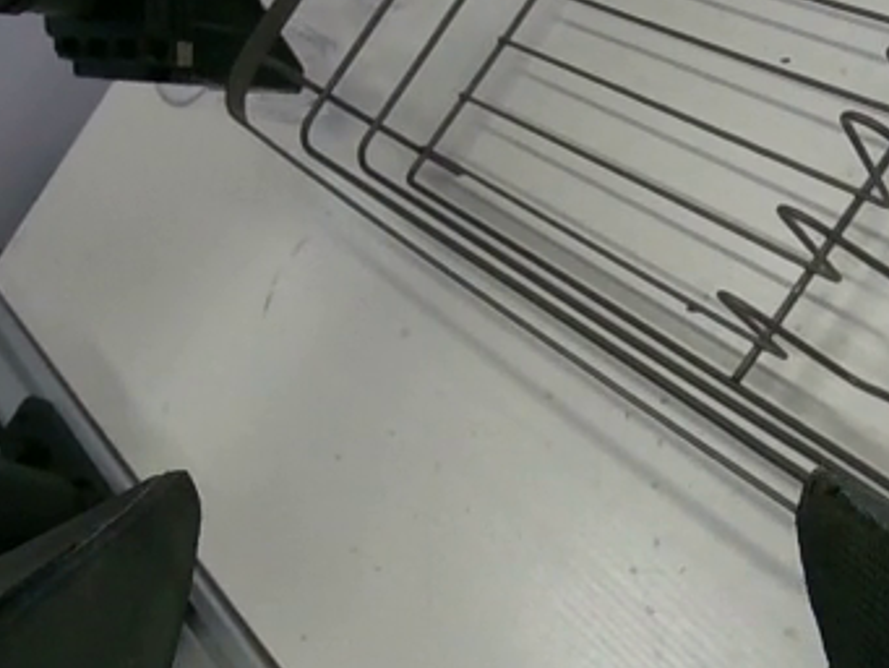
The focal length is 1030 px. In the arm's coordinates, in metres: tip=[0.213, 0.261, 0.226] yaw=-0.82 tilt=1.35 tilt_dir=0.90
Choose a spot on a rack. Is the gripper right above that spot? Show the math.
Rack: at (859, 100)
Going straight down, the gripper lands at: (873, 652)
Gap right in the picture: about 0.025 m
Gap up in the picture: about 0.188 m
Picture right, in the arm's axes = (cos(yaw), sin(yaw)) = (cos(-0.82), sin(-0.82)) = (0.682, -0.731)
Picture up, in the arm's axes = (-sin(yaw), cos(yaw)) = (0.731, 0.682)
Move = gap right * picture right + gap up * picture up = 0.025 * (0.682, -0.731) + 0.188 * (0.731, 0.682) = (0.154, 0.110) m
New position = tip + move = (0.213, 0.261) + (0.154, 0.110) = (0.367, 0.371) m
Length of the move = sqrt(0.154^2 + 0.110^2) = 0.189 m
Lined up (within 0.02 m)? 0.189 >= 0.02, so no
